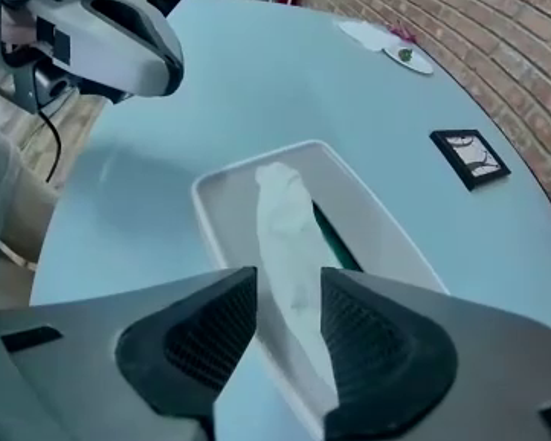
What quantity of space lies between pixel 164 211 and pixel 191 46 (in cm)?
33.2

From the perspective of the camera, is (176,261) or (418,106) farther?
(418,106)

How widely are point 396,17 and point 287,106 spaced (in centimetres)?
86.3

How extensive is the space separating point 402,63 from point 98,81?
2.040ft

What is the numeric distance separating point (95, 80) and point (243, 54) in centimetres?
33.2

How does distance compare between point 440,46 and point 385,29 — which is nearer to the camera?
point 440,46

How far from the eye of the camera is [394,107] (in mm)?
338

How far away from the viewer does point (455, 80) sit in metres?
0.48

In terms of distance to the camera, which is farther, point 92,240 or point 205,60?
point 205,60

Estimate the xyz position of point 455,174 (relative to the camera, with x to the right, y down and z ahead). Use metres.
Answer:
(0.272, -0.055, 0.289)

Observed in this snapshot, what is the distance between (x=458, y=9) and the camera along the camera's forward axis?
376 millimetres

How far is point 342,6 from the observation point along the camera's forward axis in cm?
96.4

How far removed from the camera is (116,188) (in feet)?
0.66

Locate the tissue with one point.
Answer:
(283, 209)

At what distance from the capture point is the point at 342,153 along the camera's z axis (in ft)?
0.88

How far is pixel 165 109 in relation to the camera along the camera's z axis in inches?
10.00

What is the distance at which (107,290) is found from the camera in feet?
0.55

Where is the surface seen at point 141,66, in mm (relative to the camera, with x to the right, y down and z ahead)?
(-75, -78, 96)
